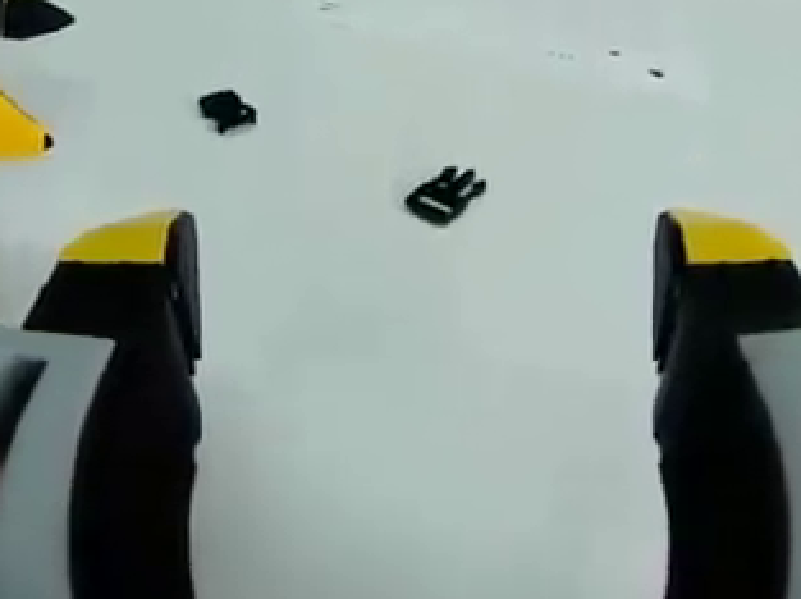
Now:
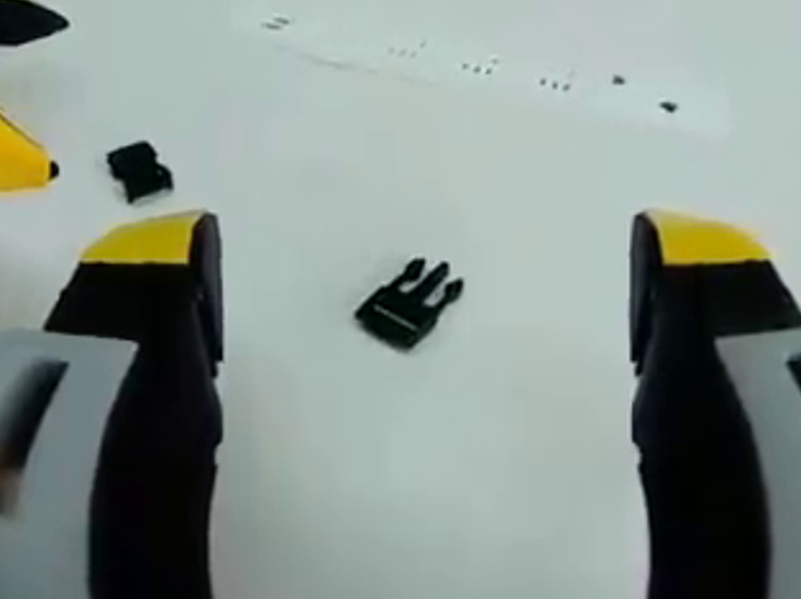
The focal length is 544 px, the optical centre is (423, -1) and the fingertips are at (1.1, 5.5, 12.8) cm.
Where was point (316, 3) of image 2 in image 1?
out of view
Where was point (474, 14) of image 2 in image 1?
[496, 6]
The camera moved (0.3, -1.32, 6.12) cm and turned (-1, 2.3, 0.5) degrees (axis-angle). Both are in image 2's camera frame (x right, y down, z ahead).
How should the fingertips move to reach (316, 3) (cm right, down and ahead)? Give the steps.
In image 1: out of view, so can't triangulate
Depth by eye ≈ 36.9 cm
Right of the camera = (x - centre x) * depth / focal length = (316 - 423) * 36.9 / 544 = -7.3 cm
Down from the camera = (y - centre y) * depth / focal length = (3 - (-1)) * 36.9 / 544 = 0.3 cm
From the fingertips = (right, down, depth) - fingertips = (-7.3, 0.3, 36.9) - (1.1, 5.5, 12.8) = (-8.4, -5.2, 24.1) cm
If I closed now, would that point be between the fingertips? no
